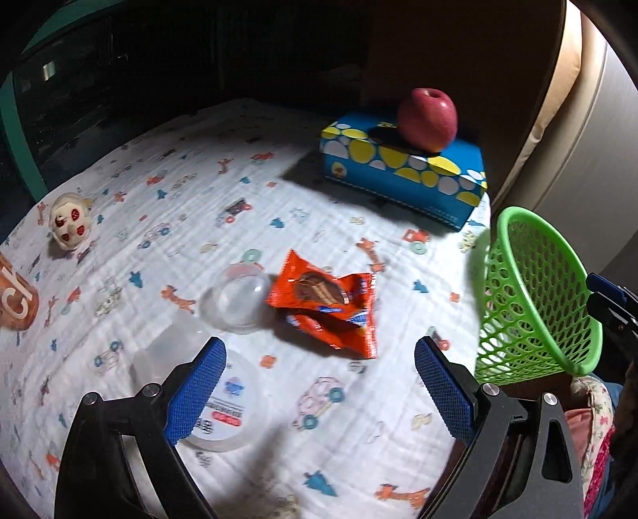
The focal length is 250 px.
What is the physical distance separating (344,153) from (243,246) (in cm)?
17.4

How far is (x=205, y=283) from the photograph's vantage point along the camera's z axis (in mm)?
241

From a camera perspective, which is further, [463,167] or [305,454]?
[463,167]

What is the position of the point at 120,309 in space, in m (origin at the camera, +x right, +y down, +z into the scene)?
(-0.226, 0.043, 0.211)

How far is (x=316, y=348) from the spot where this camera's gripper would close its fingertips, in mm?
87

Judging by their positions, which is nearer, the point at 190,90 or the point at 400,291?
the point at 400,291

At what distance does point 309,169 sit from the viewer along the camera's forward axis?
36.7 centimetres

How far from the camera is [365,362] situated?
20.3 centimetres

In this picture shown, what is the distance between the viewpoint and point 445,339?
21.5 centimetres

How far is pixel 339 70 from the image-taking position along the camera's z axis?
17.50 inches

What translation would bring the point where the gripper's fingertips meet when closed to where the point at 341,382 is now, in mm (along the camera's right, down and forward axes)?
(20, 59, 63)

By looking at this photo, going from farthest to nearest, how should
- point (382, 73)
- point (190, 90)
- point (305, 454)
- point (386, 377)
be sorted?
1. point (190, 90)
2. point (382, 73)
3. point (386, 377)
4. point (305, 454)

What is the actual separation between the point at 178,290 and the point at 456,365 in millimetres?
256

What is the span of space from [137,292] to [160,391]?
223 mm

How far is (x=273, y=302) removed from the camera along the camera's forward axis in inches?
7.83

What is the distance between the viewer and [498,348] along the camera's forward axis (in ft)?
0.774

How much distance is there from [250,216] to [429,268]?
0.228 meters

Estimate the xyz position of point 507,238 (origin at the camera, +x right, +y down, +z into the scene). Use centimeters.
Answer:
(22.1, -3.9, 22.3)

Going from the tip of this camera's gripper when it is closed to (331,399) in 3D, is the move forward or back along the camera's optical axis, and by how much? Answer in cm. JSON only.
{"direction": "forward", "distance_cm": 5.4}

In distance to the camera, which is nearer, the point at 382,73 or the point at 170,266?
the point at 170,266

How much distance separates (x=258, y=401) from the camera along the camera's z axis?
180 mm

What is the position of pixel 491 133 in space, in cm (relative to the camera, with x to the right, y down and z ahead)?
(28.8, -23.0, 28.4)

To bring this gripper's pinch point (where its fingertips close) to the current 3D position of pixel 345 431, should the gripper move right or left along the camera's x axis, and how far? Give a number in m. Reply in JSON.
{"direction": "right", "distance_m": 0.022}

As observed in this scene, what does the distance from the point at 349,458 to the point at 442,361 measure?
5.24 inches

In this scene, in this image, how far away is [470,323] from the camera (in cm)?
22.3

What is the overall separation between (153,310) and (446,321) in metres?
0.308

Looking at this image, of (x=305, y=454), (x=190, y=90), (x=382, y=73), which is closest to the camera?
(x=305, y=454)
